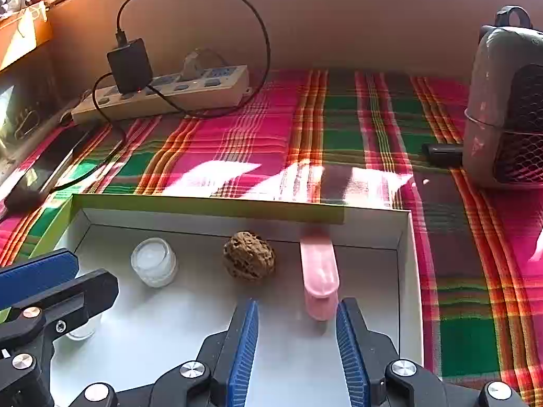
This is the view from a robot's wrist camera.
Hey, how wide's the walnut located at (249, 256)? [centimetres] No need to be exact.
Roughly 3 centimetres.
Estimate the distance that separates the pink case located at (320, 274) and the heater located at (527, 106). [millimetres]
Roughly 180 millimetres.
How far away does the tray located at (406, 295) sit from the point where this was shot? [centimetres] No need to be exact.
The camera is 16 centimetres from the tray located at (406, 295).
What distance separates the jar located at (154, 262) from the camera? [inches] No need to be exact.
Roughly 7 inches from the viewpoint.
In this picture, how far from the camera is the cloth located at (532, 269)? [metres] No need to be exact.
About 0.18 metres from the camera.
